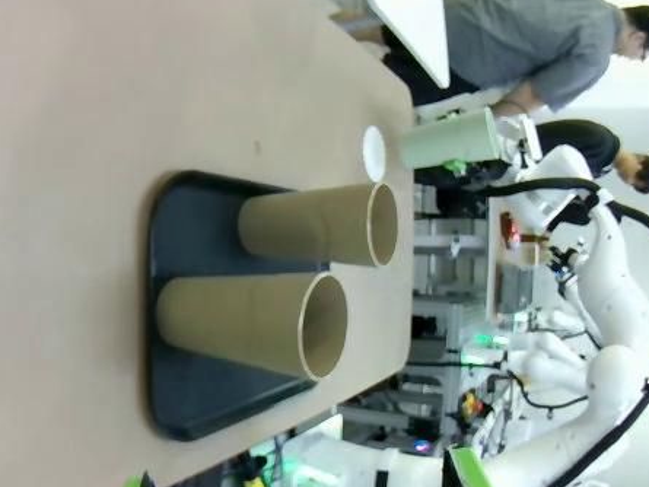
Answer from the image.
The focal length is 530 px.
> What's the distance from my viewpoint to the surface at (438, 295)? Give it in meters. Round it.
2.60 metres
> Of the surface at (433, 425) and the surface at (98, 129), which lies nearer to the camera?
the surface at (98, 129)
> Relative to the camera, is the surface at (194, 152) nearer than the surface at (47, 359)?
no
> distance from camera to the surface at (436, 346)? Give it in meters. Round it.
2.27 metres
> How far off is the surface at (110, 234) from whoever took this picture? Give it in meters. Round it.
0.41 metres
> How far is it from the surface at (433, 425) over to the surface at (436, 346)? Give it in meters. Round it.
0.40 metres
